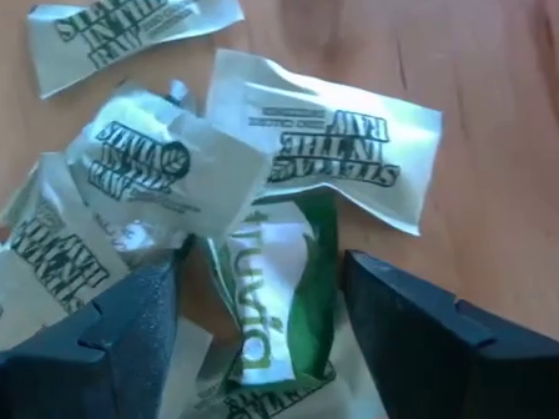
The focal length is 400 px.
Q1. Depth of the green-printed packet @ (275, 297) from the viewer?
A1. 4.0 inches

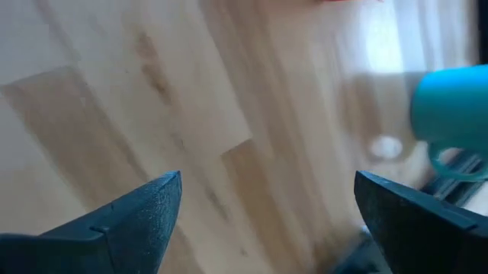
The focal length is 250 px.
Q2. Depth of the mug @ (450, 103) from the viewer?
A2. 10.9 inches

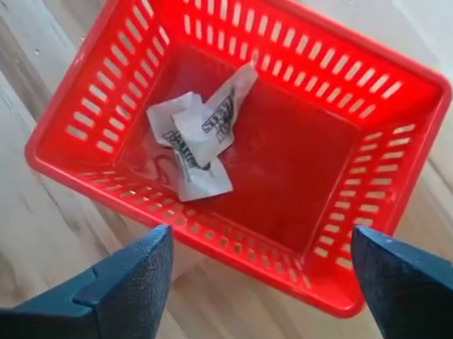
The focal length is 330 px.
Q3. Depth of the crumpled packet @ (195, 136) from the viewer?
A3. 7.0 inches

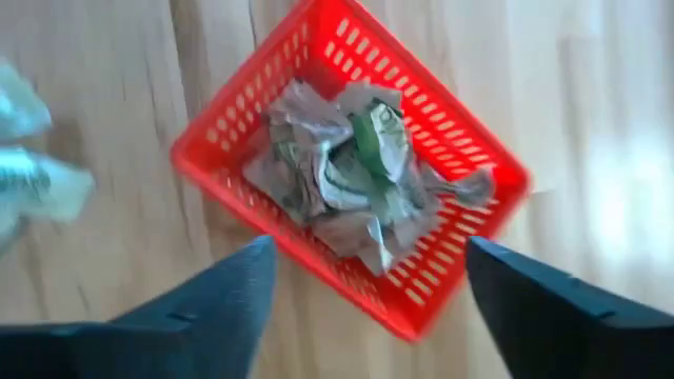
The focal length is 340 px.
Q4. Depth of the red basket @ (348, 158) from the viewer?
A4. 7.4 inches

